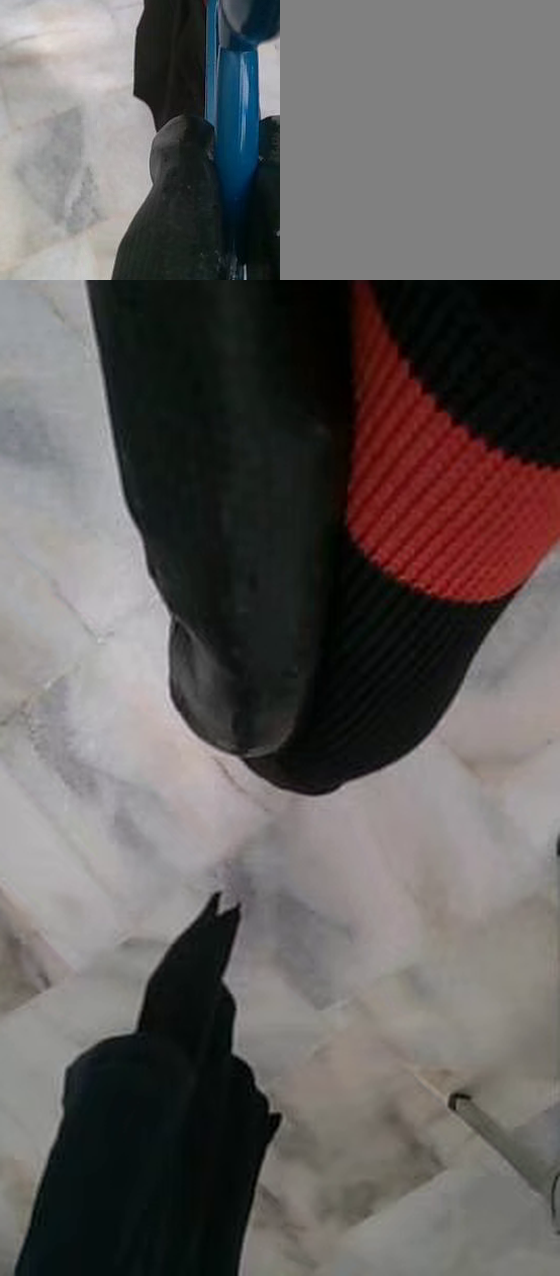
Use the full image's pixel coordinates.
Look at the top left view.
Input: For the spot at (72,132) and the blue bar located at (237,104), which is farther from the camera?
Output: the spot at (72,132)
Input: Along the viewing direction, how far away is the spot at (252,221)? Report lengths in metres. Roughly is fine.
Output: 0.07 metres
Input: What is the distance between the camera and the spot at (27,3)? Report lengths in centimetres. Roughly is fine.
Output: 94 centimetres
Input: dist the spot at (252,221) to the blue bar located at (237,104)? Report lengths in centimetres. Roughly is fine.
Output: 2 centimetres
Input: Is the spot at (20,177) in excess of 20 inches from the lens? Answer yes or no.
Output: yes
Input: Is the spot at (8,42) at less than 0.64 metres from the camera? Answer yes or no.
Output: no
